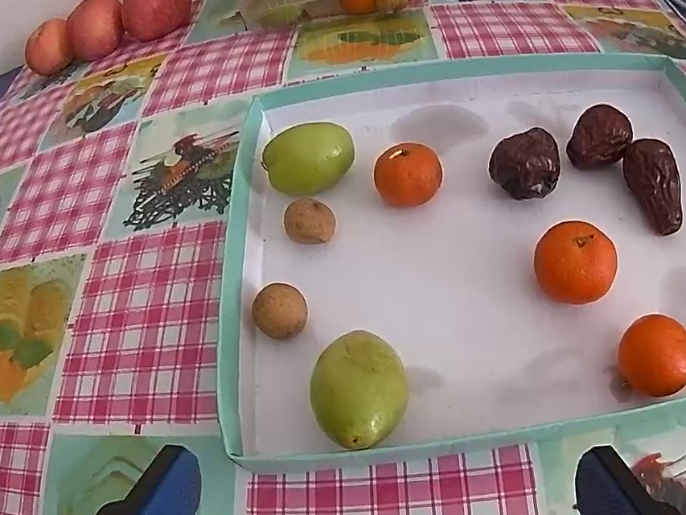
(1) Suppose the fingers open to 0.96 inches. Is the rounder green fruit at (x=313, y=155) narrow enough to slip between them?
Solution: no
(2) Horizontal direction for moving the orange at (x=577, y=261) to the rounder green fruit at (x=313, y=155)? (left/right)
Solution: left
(3) Assuming the orange at (x=577, y=261) stays put, should the rounder green fruit at (x=313, y=155) be carried down or up in the picture to reach it?
Solution: down
